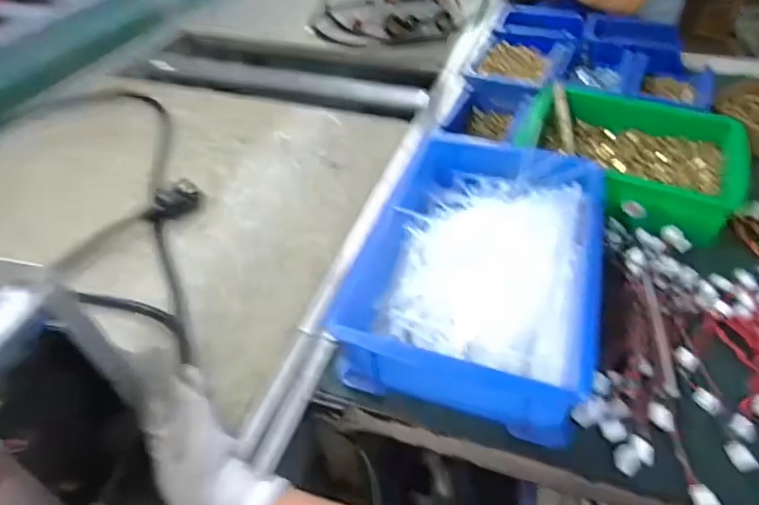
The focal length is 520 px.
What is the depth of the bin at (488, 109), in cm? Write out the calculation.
Endpoints: (441, 129), (535, 91)
Real span ≈ 13.0 cm
Span in pixels = √((535 − 441)² + (129 − 91)²) = 101 px
Depth = focal length × real span ÷ span in pixels = 520 × 13.0 ÷ 101 = 66.9 cm
